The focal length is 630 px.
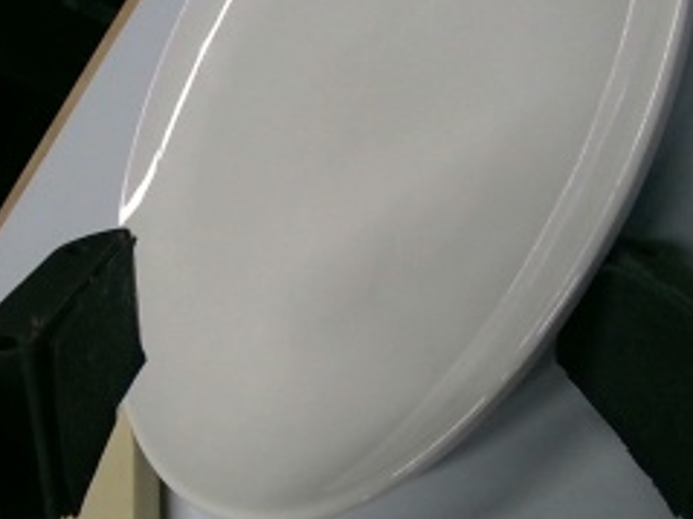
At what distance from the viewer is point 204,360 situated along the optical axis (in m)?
0.177

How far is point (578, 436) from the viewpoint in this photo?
10.4 centimetres

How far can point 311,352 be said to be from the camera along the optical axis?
14.7cm

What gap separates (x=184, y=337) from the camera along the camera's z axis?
0.189m

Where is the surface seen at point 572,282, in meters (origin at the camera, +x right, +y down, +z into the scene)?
(0.026, 0.003, 0.076)

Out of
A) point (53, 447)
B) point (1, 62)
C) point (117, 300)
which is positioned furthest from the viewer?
point (1, 62)

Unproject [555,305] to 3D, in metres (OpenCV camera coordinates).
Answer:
(0.024, 0.005, 0.077)

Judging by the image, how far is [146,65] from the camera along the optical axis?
31.8 cm

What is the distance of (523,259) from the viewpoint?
11.1 cm

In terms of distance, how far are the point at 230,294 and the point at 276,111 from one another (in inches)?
2.28

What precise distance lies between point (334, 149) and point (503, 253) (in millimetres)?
65

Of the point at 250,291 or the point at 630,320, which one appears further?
the point at 250,291

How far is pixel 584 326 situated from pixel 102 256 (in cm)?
6.8

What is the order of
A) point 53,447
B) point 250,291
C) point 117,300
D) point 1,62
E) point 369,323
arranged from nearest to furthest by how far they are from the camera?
1. point 53,447
2. point 117,300
3. point 369,323
4. point 250,291
5. point 1,62

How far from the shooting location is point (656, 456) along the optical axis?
0.240ft

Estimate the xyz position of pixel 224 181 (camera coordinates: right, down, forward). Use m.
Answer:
(-0.040, -0.026, 0.204)

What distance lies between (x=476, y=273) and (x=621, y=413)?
0.042 metres

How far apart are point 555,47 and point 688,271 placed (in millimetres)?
59

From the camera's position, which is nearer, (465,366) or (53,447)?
(53,447)

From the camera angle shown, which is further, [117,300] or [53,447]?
[117,300]

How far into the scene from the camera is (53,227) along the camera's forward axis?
1.226ft

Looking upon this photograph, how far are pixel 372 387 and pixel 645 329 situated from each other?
0.210 feet

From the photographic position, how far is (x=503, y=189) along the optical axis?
0.390 feet
